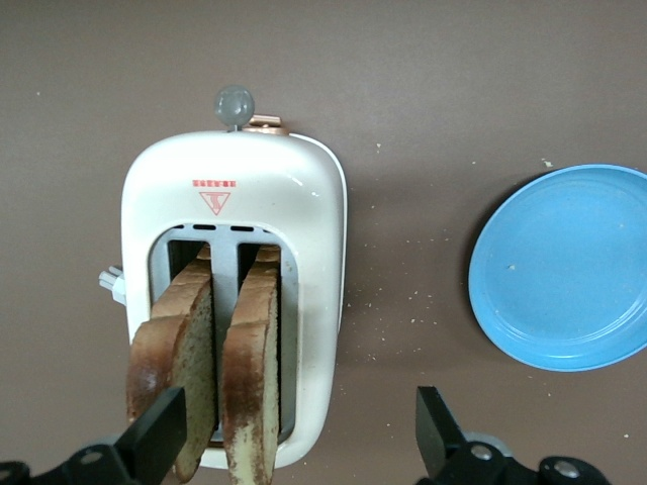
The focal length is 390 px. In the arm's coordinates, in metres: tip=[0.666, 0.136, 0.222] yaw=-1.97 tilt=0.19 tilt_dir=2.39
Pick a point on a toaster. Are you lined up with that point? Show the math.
Toaster: pixel (241, 187)
Spot straight below the gripper: (317, 321)
Error right in the picture ~ -0.040 m
Error up in the picture ~ 0.079 m
Picture right, in the arm's axes = (cos(yaw), sin(yaw)) = (cos(-1.97), sin(-1.97)) = (-0.389, -0.921)
Picture up, in the arm's axes = (-sin(yaw), cos(yaw)) = (0.921, -0.389)
Move = error right * picture right + error up * picture up = -0.040 * (-0.389, -0.921) + 0.079 * (0.921, -0.389) = (0.088, 0.006) m
Target = tip + move = (0.666, 0.136) + (0.088, 0.006) = (0.754, 0.142) m
Length of the move = sqrt(0.088**2 + 0.006**2) = 0.088 m
Lined up (within 0.02 m)? 0.088 >= 0.02, so no
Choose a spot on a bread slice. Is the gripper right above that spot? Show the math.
Bread slice: pixel (250, 361)
Spot straight below the gripper: (317, 321)
Error right in the picture ~ -0.025 m
Error up in the picture ~ 0.009 m (as if seen from straight overhead; perspective puts the point's pixel below the landing spot)
Picture right, in the arm's axes = (cos(yaw), sin(yaw)) = (cos(-1.97), sin(-1.97)) = (-0.389, -0.921)
Picture up, in the arm's axes = (-sin(yaw), cos(yaw)) = (0.921, -0.389)
Move = error right * picture right + error up * picture up = -0.025 * (-0.389, -0.921) + 0.009 * (0.921, -0.389) = (0.018, 0.020) m
Target = tip + move = (0.666, 0.136) + (0.018, 0.020) = (0.684, 0.156) m
Length of the move = sqrt(0.018**2 + 0.020**2) = 0.027 m
Lined up (within 0.02 m)? 0.027 >= 0.02, so no
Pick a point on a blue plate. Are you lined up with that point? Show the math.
Blue plate: pixel (558, 267)
Spot straight below the gripper: (317, 321)
Error right in the picture ~ 0.216 m
Error up in the picture ~ -0.018 m (as if seen from straight overhead; perspective puts the point's pixel above the landing spot)
Picture right, in the arm's axes = (cos(yaw), sin(yaw)) = (cos(-1.97), sin(-1.97)) = (-0.389, -0.921)
Picture up, in the arm's axes = (-sin(yaw), cos(yaw)) = (0.921, -0.389)
Move = error right * picture right + error up * picture up = 0.216 * (-0.389, -0.921) + (-0.018) * (0.921, -0.389) = (-0.101, -0.192) m
Target = tip + move = (0.666, 0.136) + (-0.101, -0.192) = (0.565, -0.056) m
Length of the move = sqrt((-0.101)**2 + (-0.192)**2) = 0.217 m
Lined up (within 0.02 m)? 0.217 >= 0.02, so no
